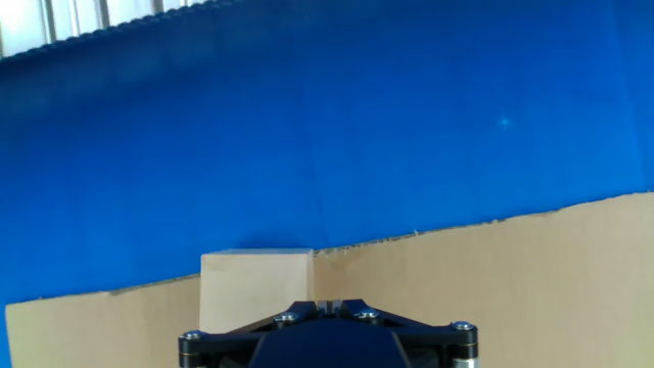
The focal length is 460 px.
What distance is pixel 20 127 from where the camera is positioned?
1.063ft

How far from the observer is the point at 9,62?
12.78 inches

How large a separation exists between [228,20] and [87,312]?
0.733 feet

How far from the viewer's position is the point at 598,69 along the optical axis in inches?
12.61

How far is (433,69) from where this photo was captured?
0.322 meters

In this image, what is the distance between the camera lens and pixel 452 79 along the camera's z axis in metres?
0.322

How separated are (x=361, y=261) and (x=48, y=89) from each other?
0.817 ft

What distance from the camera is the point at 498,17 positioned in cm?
32.2

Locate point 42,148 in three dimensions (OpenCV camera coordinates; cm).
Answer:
(-20.2, -2.9, 32.4)

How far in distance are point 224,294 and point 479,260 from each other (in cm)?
17.1

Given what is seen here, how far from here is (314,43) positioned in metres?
0.323

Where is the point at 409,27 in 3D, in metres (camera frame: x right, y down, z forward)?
(0.055, -0.114, 0.323)

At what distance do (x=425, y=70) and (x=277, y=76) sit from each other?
0.339 ft

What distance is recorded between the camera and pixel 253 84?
32.3cm

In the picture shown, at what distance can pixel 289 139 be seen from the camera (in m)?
0.322

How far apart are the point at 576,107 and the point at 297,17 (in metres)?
0.203

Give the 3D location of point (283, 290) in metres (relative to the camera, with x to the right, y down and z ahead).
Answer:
(-0.026, 0.055, 0.252)

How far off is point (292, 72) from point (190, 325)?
0.188 m
